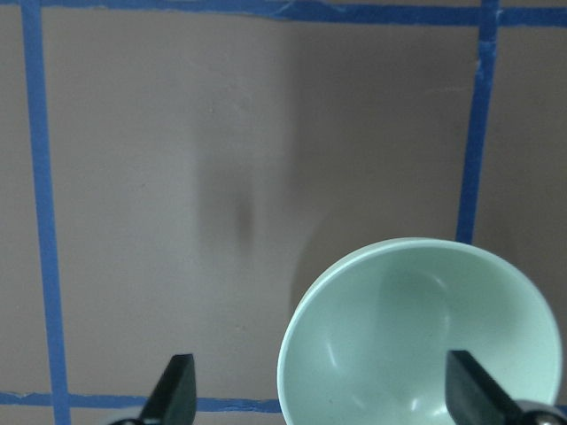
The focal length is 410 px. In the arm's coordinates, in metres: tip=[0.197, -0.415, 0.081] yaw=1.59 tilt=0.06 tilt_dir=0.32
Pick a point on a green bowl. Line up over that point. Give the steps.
Green bowl: pixel (373, 329)
Spot straight below the gripper: (305, 286)
Gap right in the image ~ 0.040 m
Gap up in the image ~ -0.025 m
Image right, in the arm's axes = (cos(yaw), sin(yaw)) = (cos(1.59), sin(1.59)) = (-0.019, 1.000)
Image up, in the arm's axes = (-sin(yaw), cos(yaw)) = (-1.000, -0.019)
Move = gap right * image right + gap up * image up = 0.040 * (-0.019, 1.000) + (-0.025) * (-1.000, -0.019) = (0.024, 0.040) m
Goal = tip + move = (0.197, -0.415) + (0.024, 0.040) = (0.221, -0.375) m
Length of the move = sqrt(0.024**2 + 0.040**2) = 0.047 m
Already lined up (within 0.02 m)? 0.047 >= 0.02, so no
